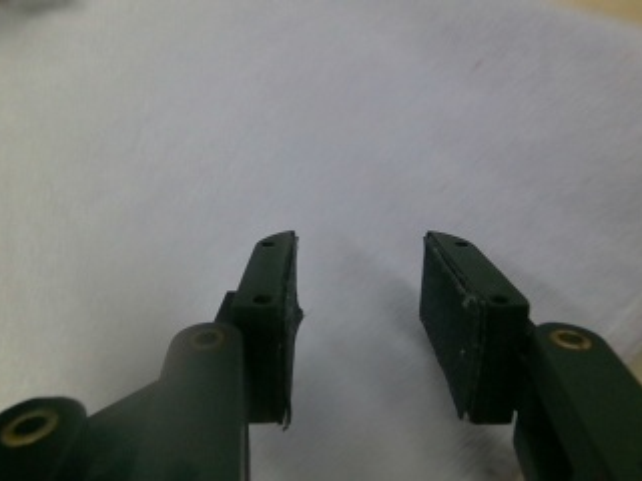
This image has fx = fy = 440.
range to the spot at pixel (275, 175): 7.1 in
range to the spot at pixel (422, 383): 5.1 in
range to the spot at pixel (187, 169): 7.6 in
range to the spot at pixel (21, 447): 2.1 in
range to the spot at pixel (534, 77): 6.7 in
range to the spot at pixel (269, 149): 7.4 in
